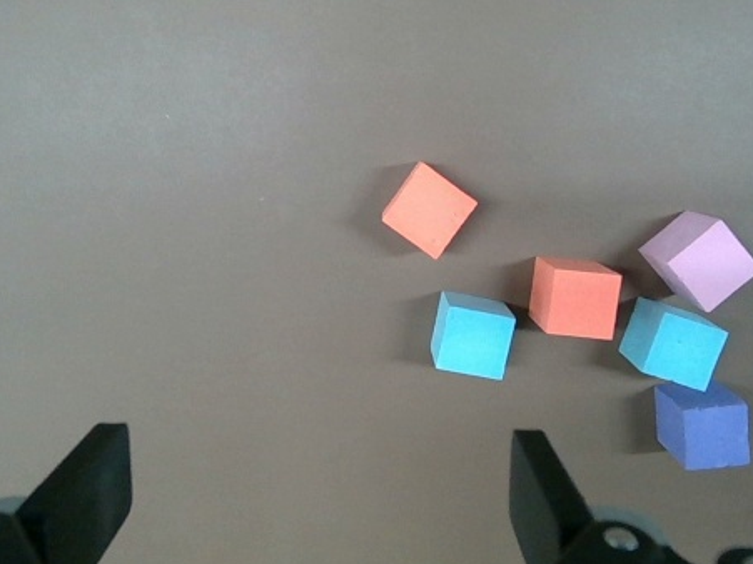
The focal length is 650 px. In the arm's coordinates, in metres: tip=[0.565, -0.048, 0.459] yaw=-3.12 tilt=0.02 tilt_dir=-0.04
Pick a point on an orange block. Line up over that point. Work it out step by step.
Orange block: pixel (429, 207)
Spot straight below the gripper: (362, 241)
Error right in the image ≈ 0.061 m
Error up in the image ≈ 0.036 m
Image right, in the arm's axes = (cos(yaw), sin(yaw)) = (cos(-3.12), sin(-3.12)) = (-1.000, -0.022)
Image up, in the arm's axes = (-sin(yaw), cos(yaw)) = (0.022, -1.000)
Move = error right × image right + error up × image up = 0.061 × (-1.000, -0.022) + 0.036 × (0.022, -1.000) = (-0.060, -0.037) m
New position = tip + move = (0.565, -0.048) + (-0.060, -0.037) = (0.505, -0.085) m
Length of the move = √((-0.060)² + (-0.037)²) = 0.070 m
Lined up to begin with (within 0.02 m)? 0.070 ≥ 0.02, so no
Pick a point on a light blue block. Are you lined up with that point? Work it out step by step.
Light blue block: pixel (475, 327)
Spot straight below the gripper: (362, 241)
Error right in the image ≈ 0.099 m
Error up in the image ≈ -0.072 m
Image right, in the arm's axes = (cos(yaw), sin(yaw)) = (cos(-3.12), sin(-3.12)) = (-1.000, -0.022)
Image up, in the arm's axes = (-sin(yaw), cos(yaw)) = (0.022, -1.000)
Move = error right × image right + error up × image up = 0.099 × (-1.000, -0.022) + (-0.072) × (0.022, -1.000) = (-0.101, 0.070) m
New position = tip + move = (0.565, -0.048) + (-0.101, 0.070) = (0.464, 0.022) m
Length of the move = √((-0.101)² + 0.070²) = 0.123 m
Lined up (within 0.02 m)? 0.123 ≥ 0.02, so no
